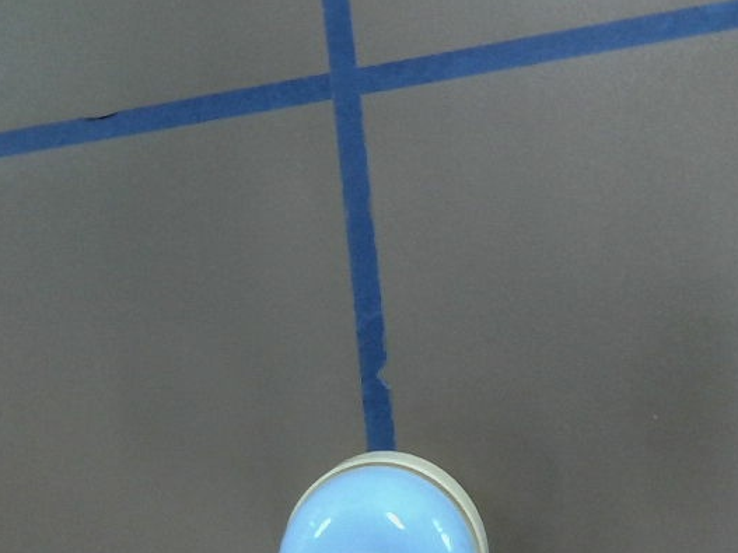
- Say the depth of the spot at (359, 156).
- The depth is 9.0in.
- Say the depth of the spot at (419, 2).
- The depth is 9.1in.
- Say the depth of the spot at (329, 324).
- The depth is 8.8in.
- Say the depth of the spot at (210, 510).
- The depth is 8.8in.
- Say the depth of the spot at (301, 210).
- The depth is 9.1in.
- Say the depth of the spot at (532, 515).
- The depth is 7.9in.
